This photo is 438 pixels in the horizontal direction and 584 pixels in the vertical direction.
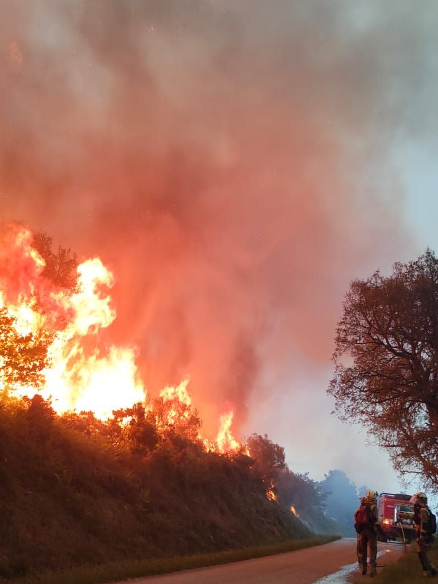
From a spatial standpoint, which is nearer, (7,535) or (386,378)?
(7,535)

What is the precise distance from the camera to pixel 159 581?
44.2 feet

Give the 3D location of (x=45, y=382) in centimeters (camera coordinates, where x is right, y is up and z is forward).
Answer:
(-780, -406, 2192)

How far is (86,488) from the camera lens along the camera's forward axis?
20.3 m

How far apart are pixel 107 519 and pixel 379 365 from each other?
50.5 ft

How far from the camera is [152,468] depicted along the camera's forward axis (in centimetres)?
2708

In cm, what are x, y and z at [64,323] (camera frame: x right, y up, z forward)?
(-956, -194, 3008)

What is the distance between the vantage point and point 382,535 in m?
41.9

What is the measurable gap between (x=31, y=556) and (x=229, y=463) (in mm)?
27748

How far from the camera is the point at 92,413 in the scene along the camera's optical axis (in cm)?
2819

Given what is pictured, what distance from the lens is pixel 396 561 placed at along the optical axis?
21845 millimetres

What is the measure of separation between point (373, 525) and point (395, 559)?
9279 mm

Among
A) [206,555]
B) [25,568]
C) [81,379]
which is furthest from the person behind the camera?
[81,379]

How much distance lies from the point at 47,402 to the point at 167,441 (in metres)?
11.8

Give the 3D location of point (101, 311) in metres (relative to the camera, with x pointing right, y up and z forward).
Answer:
(-7.98, -1.32, 33.09)

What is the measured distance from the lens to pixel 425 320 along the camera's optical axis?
25.0 m

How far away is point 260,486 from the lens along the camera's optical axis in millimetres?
45599

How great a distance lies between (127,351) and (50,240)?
10154 millimetres

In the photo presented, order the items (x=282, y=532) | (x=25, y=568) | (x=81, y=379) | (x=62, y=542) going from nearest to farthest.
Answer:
(x=25, y=568)
(x=62, y=542)
(x=81, y=379)
(x=282, y=532)

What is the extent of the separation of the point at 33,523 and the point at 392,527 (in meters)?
39.1

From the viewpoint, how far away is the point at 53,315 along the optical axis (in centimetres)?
2957

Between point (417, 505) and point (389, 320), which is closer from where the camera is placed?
point (417, 505)
